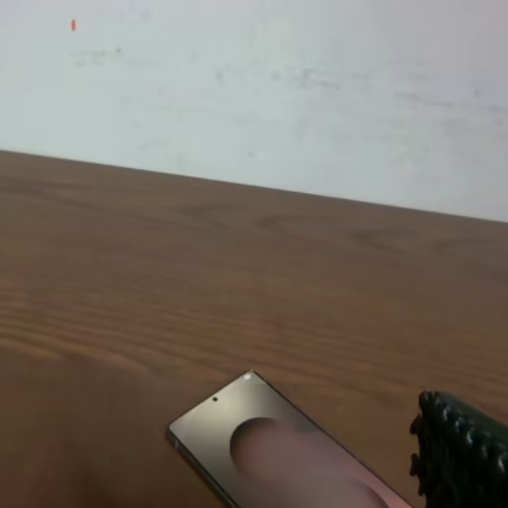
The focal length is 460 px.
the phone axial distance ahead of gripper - 4.3 inches
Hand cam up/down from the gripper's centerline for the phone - down
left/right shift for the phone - right: 1.4 inches
